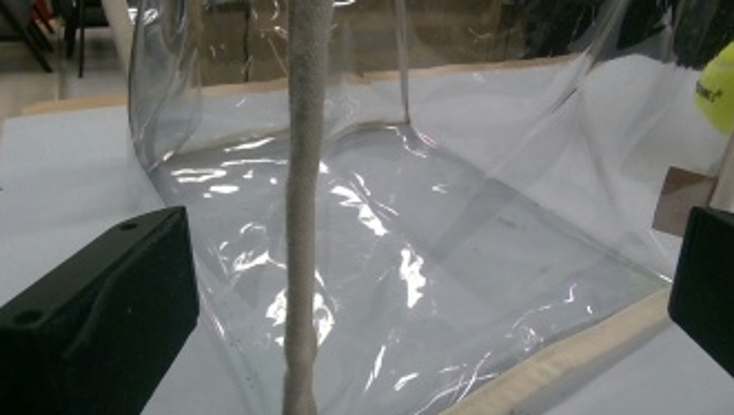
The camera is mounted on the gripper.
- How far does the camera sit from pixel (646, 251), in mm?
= 260
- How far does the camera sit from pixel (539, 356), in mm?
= 183
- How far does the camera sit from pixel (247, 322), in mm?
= 201
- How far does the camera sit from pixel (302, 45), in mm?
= 72
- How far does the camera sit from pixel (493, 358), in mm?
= 188
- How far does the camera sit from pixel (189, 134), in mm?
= 341
